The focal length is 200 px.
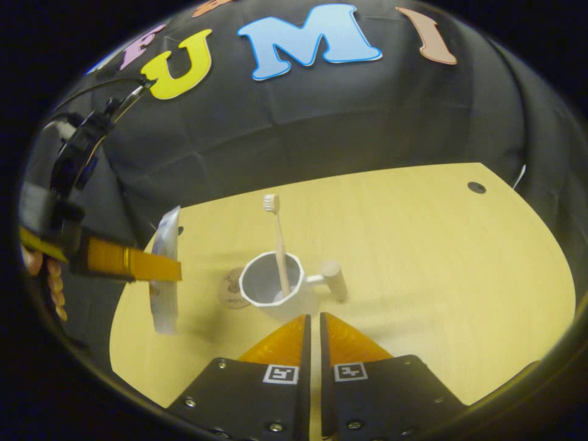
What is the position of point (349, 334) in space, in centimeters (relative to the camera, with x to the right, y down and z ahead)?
(3.3, 8.1, 10.1)

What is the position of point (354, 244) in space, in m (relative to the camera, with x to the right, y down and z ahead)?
(0.105, 0.047, 0.325)

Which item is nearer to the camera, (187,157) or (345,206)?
(345,206)

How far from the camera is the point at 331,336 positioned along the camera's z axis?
0.10m

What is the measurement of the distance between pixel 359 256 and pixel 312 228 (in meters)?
0.12

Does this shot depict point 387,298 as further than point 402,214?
No

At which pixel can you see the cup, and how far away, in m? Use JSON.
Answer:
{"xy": [270, 283], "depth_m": 0.254}

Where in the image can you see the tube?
[165,306]

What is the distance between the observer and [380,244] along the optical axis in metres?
0.31

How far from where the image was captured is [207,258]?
0.39m

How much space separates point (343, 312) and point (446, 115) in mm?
629

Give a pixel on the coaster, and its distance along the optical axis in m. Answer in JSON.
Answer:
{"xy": [231, 288], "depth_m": 0.309}

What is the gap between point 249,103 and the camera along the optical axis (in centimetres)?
45.6

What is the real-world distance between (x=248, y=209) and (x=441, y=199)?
47.2cm

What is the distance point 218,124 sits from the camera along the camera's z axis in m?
0.51

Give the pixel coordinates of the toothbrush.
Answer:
(278, 242)

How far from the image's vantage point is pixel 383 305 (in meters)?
0.22

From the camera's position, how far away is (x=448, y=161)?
18.16 inches

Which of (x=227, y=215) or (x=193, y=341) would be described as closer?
(x=193, y=341)

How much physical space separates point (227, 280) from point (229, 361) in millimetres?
276

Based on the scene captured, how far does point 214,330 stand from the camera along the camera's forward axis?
0.826 ft
